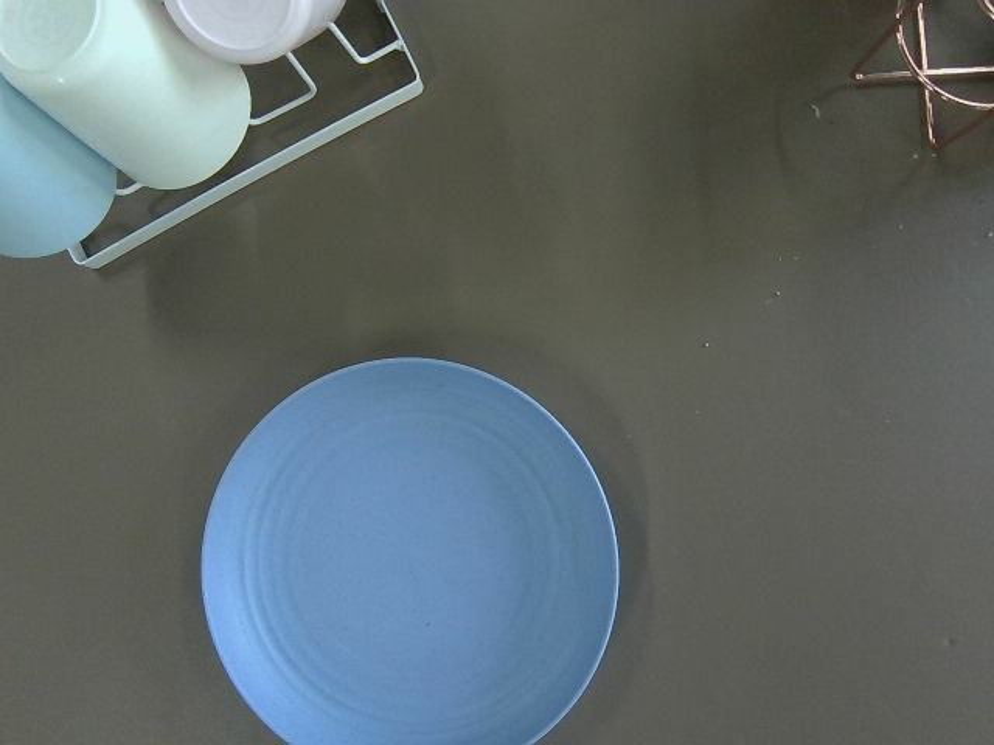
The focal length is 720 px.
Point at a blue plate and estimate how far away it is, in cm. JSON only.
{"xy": [412, 547], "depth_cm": 41.0}
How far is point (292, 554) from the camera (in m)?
0.412
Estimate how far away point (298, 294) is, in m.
0.425
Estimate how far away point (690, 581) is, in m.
0.402
